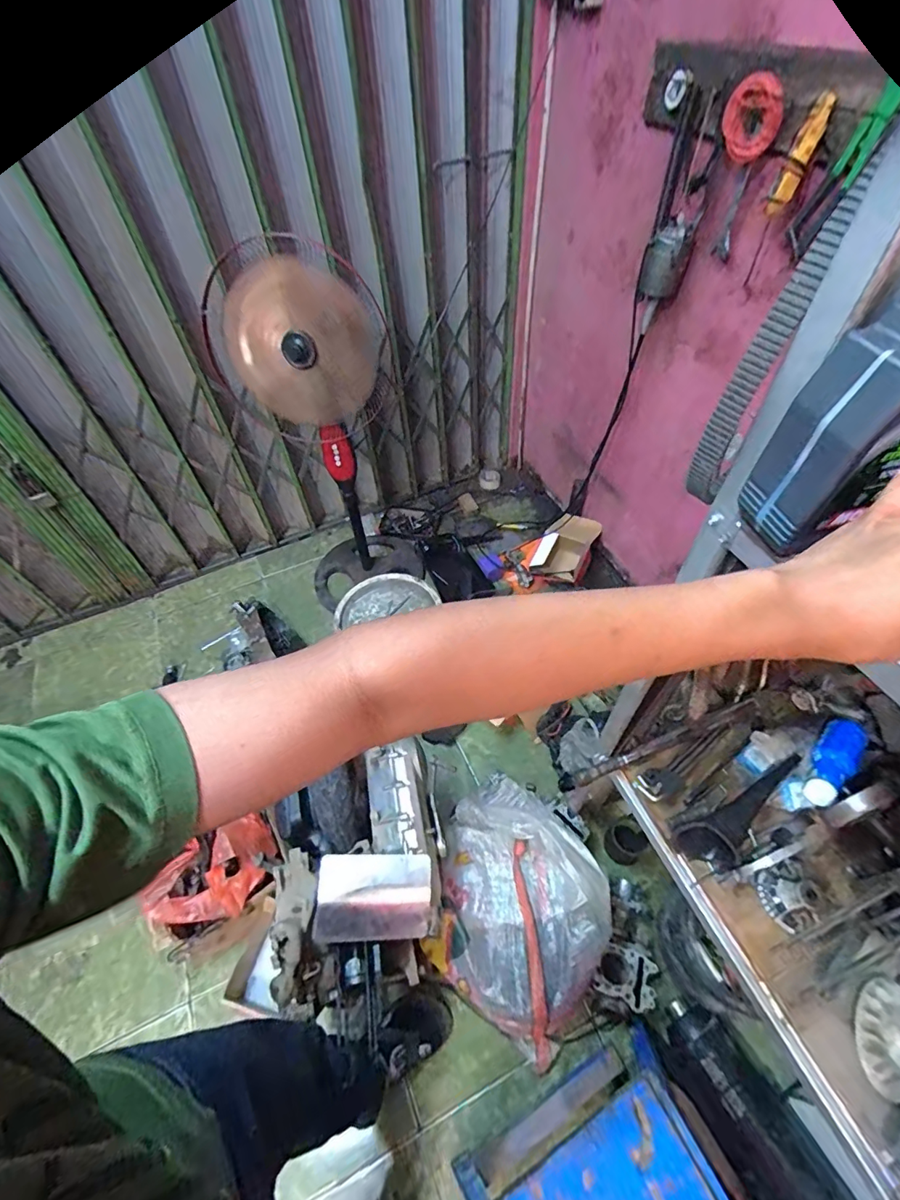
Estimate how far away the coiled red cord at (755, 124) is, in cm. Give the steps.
Endpoints: (768, 71), (737, 165)
Real size ~ 16.4 cm
Size in the image = sqrt((768 - 737)**2 + (165 - 71)**2) = 99 px
Focal length ~ 490 px
Distance from the camera = focal length * real size / size in the image = 490 * 16.4 / 99 = 81.2 cm
